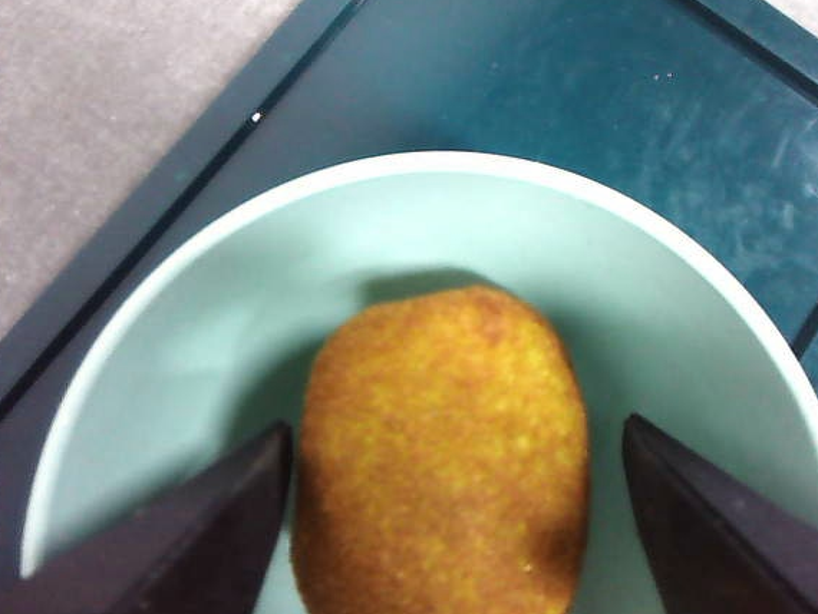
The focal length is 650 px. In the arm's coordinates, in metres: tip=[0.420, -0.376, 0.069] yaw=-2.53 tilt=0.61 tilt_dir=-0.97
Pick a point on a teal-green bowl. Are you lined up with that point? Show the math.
Teal-green bowl: pixel (207, 309)
Where the gripper would land if lowered vertically: (465, 437)
Offset right in the picture ≈ -0.044 m
Offset up in the picture ≈ 0.021 m
Picture right, in the arm's axes = (cos(yaw), sin(yaw)) = (cos(-2.53), sin(-2.53)) = (-0.819, -0.574)
Picture up, in the arm's axes = (-sin(yaw), cos(yaw)) = (0.574, -0.819)
Move = offset right · picture right + offset up · picture up = -0.044 · (-0.819, -0.574) + 0.021 · (0.574, -0.819) = (0.048, 0.008) m
Target = tip + move = (0.420, -0.376) + (0.048, 0.008) = (0.468, -0.368) m
Distance to move = √(0.048² + 0.008²) = 0.049 m
Lined up (within 0.02 m)? 0.049 ≥ 0.02, so no
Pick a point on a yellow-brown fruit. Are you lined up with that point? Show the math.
Yellow-brown fruit: pixel (442, 459)
Where the gripper would land if lowered vertically: (465, 437)
Offset right in the picture ≈ -0.004 m
Offset up in the picture ≈ -0.004 m
Picture right, in the arm's axes = (cos(yaw), sin(yaw)) = (cos(-2.53), sin(-2.53)) = (-0.819, -0.574)
Picture up, in the arm's axes = (-sin(yaw), cos(yaw)) = (0.574, -0.819)
Move = offset right · picture right + offset up · picture up = -0.004 · (-0.819, -0.574) + (-0.004) · (0.574, -0.819) = (0.001, 0.006) m
Target = tip + move = (0.420, -0.376) + (0.001, 0.006) = (0.421, -0.370) m
Distance to move = √(0.001² + 0.006²) = 0.006 m
Lined up (within 0.02 m)? 0.006 < 0.02, so yes
